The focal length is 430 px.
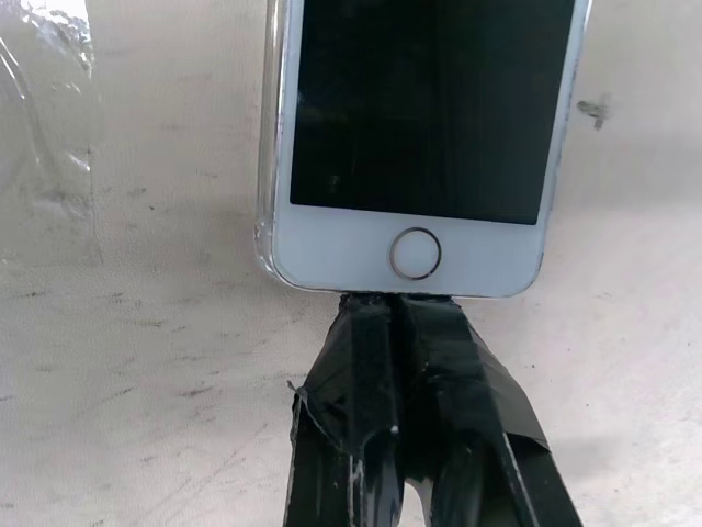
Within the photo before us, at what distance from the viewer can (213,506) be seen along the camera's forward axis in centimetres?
11.2

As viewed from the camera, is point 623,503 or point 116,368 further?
point 623,503

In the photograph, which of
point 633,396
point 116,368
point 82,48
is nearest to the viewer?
point 82,48

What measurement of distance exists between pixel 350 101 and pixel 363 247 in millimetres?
25

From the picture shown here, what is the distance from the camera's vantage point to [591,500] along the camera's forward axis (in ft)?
0.46

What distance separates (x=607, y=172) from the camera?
105mm

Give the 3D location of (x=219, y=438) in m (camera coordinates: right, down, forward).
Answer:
(-0.031, 0.043, 0.106)

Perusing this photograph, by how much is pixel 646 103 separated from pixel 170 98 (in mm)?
106

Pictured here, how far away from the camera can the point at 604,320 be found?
11.9 cm

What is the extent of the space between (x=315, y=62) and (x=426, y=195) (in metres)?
0.03

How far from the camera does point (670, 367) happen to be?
130 mm

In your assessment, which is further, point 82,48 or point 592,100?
point 592,100

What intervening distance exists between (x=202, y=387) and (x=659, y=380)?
5.25 inches

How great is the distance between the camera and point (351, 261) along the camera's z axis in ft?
0.26

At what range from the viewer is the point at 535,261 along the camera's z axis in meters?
0.09

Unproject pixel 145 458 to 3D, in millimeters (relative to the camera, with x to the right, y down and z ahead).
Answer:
(-49, 47, 104)

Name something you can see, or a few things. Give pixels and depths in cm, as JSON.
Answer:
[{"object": "case", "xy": [265, 144], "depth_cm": 8.1}]

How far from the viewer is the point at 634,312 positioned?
12.1cm
